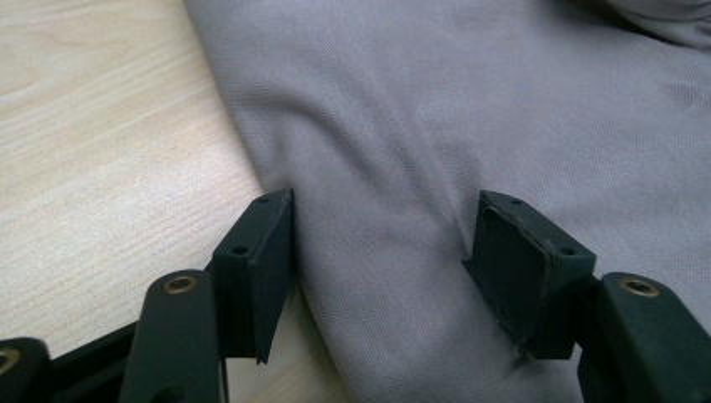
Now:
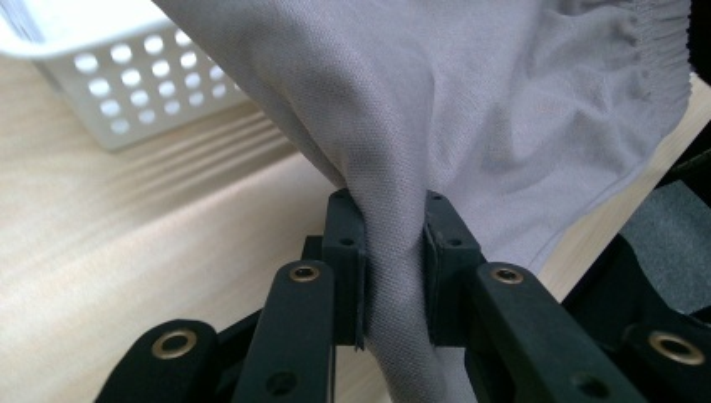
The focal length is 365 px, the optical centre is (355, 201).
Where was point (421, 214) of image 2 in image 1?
moved
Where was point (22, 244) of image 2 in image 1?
[142, 91]
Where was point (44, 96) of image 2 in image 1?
out of view
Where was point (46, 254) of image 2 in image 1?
[172, 105]
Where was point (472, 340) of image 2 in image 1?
on the gripper
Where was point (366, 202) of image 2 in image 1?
moved
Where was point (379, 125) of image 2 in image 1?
moved
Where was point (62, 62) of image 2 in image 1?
out of view
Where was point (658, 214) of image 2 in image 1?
out of view
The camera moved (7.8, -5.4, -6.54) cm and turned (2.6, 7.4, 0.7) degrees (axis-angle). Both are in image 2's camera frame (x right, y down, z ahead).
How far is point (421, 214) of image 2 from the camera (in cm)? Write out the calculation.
In image 1: it moved, so can't triangulate
Depth ≈ 9.4 cm
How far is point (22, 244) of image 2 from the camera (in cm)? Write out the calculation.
In image 1: (142, 91)
Lens distortion: small
With the camera's turn undone = (142, 91) rotated by (-2.6, -7.4, -0.7) degrees = (75, 103)
Parallax in y = 103 − 244 = -141 px
Pixels from centre = 103 − 201 = -98 px
Depth = (focal length × move down − pixels from centre × move ahead) ÷ parallax = (365 × (-5.4) − (-98) × (-6.54)) ÷ (-141) = (-1971 − 640.92) ÷ (-141) = -2611.92 ÷ (-141) = 18.5 cm
